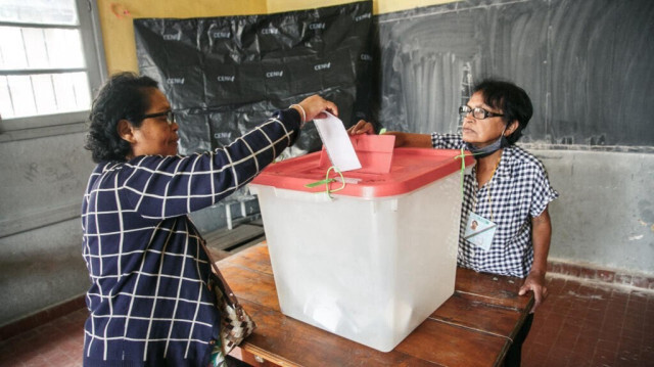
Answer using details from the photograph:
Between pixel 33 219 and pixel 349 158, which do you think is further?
pixel 33 219

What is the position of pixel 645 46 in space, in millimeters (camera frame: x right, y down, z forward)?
(1914, -823, 2500)

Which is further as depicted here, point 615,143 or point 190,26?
point 190,26

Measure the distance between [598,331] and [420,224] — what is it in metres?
2.14

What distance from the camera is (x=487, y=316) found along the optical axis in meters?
1.10

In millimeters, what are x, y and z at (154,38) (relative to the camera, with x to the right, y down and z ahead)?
(-1348, -1136, 3256)

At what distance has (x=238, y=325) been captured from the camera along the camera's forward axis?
1055 mm

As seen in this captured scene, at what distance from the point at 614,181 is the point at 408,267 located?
8.25ft

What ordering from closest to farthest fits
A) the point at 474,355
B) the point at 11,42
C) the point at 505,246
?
the point at 474,355 → the point at 505,246 → the point at 11,42

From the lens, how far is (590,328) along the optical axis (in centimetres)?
247

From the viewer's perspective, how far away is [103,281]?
1.00 metres

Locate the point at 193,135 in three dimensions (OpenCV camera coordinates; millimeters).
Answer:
(-1108, -399, 3455)

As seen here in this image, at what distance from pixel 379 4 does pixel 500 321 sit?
9.65 feet

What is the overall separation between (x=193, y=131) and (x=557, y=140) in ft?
9.08

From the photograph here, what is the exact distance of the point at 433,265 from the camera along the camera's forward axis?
42.6 inches

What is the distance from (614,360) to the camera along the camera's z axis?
2.18 metres

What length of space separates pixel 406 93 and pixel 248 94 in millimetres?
1306

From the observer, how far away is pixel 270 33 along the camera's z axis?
3.45 meters

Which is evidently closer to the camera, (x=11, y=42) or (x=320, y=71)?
(x=11, y=42)

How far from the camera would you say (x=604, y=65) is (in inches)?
104

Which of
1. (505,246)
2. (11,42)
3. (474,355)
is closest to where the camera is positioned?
(474,355)

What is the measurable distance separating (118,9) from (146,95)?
8.39 feet

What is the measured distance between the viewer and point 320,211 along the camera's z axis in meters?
0.95
